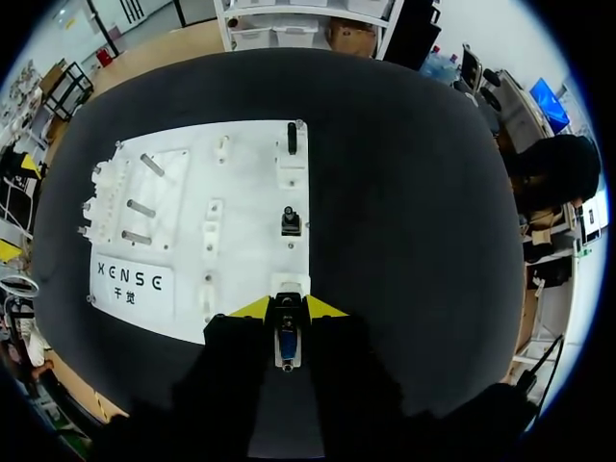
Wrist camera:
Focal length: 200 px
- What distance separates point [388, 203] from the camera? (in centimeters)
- roughly 21 centimetres
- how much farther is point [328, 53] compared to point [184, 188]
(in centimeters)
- roughly 9 centimetres
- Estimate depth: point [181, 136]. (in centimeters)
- roughly 22 centimetres
